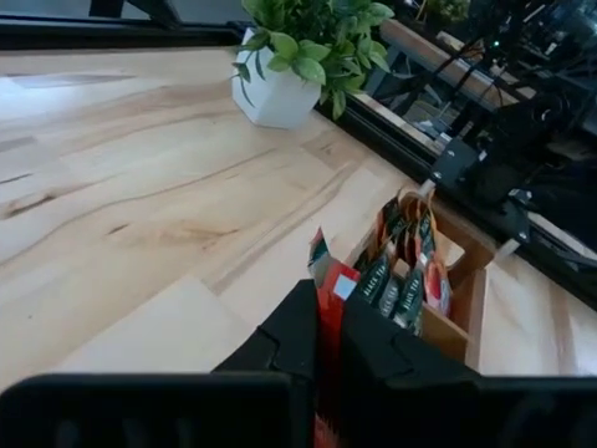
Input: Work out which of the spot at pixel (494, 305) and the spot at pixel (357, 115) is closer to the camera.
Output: The spot at pixel (494, 305)
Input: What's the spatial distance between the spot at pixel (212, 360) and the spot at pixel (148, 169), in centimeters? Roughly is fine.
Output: Around 14 cm
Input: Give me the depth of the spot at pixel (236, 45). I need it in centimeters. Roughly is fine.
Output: Around 54 cm
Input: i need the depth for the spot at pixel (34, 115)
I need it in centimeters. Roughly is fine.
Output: Around 25 cm
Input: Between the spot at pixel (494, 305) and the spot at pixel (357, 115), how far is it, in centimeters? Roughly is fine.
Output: Around 27 cm
